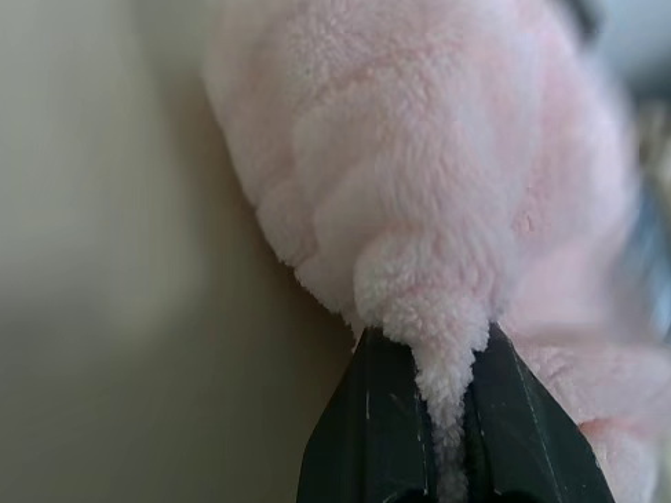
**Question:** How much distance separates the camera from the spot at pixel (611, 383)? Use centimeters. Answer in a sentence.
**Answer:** The camera is 8.9 centimeters from the spot at pixel (611, 383).

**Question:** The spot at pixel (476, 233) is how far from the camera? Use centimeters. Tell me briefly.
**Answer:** Around 7.1 centimeters.

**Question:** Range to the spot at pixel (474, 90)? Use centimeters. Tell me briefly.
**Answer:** About 8.3 centimeters from the camera.

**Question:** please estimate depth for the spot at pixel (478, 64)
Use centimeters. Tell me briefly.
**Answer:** Somewhere near 8.5 centimeters.

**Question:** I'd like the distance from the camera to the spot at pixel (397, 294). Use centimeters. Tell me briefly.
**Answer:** Looks like 7.0 centimeters.

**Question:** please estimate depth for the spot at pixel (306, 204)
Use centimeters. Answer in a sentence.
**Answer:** I'd say 8.7 centimeters.

